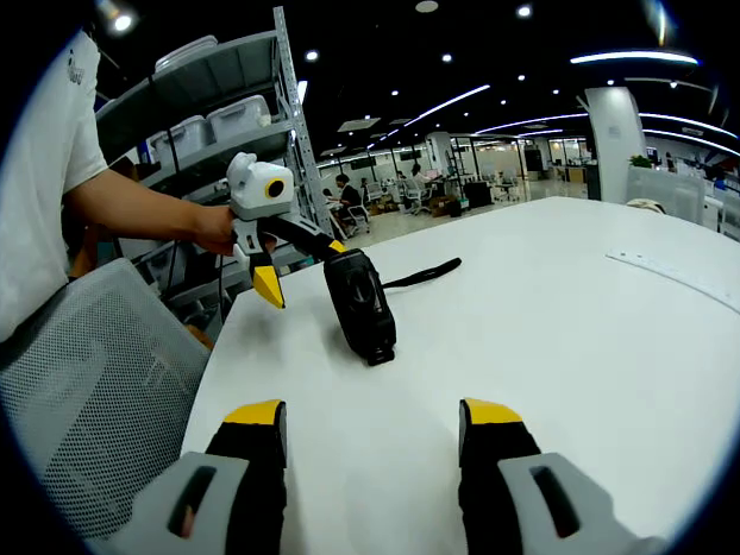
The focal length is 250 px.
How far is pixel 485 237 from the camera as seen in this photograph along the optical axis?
1.536 ft

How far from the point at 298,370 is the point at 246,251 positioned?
0.456 feet

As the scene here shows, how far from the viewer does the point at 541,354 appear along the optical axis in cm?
15.7

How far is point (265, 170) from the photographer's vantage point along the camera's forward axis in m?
0.26

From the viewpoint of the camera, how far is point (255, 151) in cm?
103.0

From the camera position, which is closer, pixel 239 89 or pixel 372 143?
pixel 239 89

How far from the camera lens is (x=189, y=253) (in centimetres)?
105.4

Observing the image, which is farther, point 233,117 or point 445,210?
point 445,210

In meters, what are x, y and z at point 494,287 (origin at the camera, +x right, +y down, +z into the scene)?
(0.149, 0.011, 0.276)

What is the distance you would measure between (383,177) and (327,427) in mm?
6017

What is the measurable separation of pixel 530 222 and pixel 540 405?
1.686 feet

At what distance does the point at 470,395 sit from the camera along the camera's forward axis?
0.487 feet

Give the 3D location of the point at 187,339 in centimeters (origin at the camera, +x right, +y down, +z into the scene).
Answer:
(-25.1, 8.3, 27.2)

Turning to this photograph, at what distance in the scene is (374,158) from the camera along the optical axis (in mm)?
5491

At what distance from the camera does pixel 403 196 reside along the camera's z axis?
5.38 m

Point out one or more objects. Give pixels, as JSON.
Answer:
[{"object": "grey mesh chair", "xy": [96, 383]}]

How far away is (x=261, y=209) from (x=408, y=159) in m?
6.03

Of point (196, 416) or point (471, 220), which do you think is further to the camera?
point (471, 220)
